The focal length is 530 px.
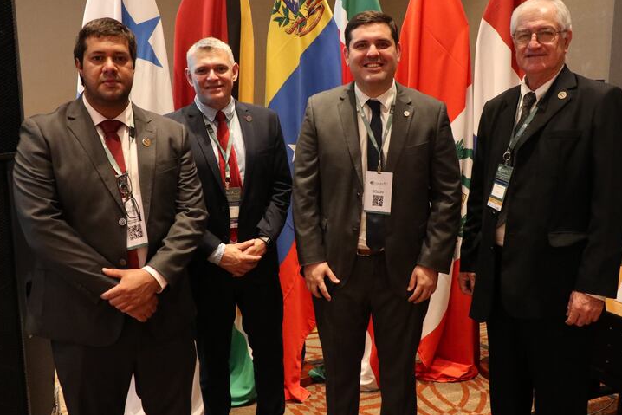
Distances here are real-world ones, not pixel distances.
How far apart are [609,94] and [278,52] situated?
5.89 feet

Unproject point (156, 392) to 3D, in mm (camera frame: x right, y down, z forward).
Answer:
(-535, 641, 1849)

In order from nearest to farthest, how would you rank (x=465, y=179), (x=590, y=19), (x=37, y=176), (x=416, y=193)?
(x=37, y=176), (x=416, y=193), (x=465, y=179), (x=590, y=19)

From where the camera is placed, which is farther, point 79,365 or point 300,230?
point 300,230

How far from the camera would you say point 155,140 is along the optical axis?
5.96 ft

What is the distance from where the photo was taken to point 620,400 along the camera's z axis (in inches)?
110

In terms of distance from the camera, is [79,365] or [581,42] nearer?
[79,365]

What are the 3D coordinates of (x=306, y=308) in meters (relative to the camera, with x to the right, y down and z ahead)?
(-0.03, 0.58, 3.08)

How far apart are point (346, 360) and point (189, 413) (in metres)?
0.63

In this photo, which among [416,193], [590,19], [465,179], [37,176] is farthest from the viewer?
[590,19]

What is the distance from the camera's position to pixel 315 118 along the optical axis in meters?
2.05

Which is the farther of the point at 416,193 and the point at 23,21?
the point at 23,21

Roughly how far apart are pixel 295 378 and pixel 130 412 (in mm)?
894

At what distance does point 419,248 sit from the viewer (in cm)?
202

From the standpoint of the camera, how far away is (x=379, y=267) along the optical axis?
2.02 meters

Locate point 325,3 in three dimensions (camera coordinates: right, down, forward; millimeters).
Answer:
(80, -1134, 2975)

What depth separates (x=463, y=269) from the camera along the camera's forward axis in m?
2.13

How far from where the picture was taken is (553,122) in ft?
5.85

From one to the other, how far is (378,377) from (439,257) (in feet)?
4.85

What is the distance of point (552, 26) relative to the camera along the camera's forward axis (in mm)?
1773

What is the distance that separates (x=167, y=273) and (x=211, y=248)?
40cm

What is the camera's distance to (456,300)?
332 cm

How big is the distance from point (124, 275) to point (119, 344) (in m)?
0.24
